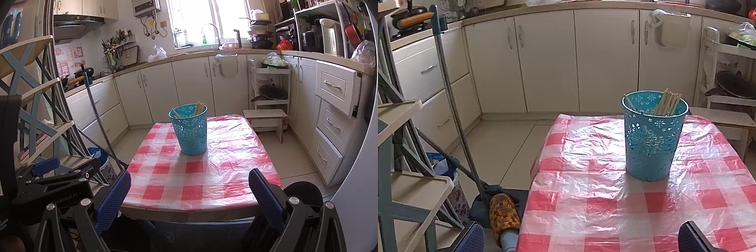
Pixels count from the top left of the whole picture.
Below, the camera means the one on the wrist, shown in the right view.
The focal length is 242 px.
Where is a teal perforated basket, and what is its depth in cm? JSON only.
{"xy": [653, 142], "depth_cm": 43.1}
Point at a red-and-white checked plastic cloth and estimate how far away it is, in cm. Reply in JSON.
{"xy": [644, 211], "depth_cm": 42.7}
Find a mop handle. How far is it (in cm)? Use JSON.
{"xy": [455, 113], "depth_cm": 62.3}
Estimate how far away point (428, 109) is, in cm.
112.9
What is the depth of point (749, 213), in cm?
38.2
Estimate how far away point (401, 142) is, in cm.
36.9
